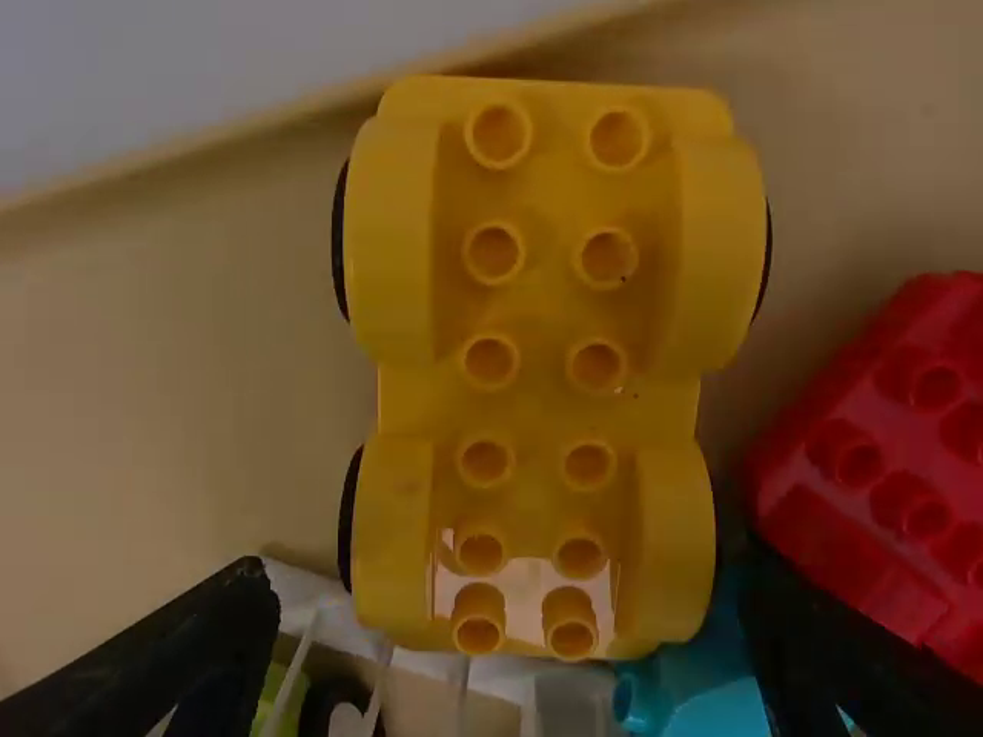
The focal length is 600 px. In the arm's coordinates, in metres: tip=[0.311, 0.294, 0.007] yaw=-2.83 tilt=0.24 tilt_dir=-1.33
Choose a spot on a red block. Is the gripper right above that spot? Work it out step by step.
Red block: pixel (906, 461)
Spot straight below the gripper: (506, 569)
Error right in the picture ~ 0.067 m
Error up in the picture ~ 0.018 m
Picture right, in the arm's axes = (cos(yaw), sin(yaw)) = (cos(-2.83), sin(-2.83)) = (-0.952, -0.307)
Picture up, in the arm's axes = (-sin(yaw), cos(yaw)) = (0.307, -0.952)
Move = error right * picture right + error up * picture up = 0.067 * (-0.952, -0.307) + 0.018 * (0.307, -0.952) = (-0.058, -0.038) m
Goal = tip + move = (0.311, 0.294) + (-0.058, -0.038) = (0.253, 0.256) m
Length of the move = sqrt((-0.058)**2 + (-0.038)**2) = 0.069 m
Lined up (within 0.02 m)? 0.069 >= 0.02, so no
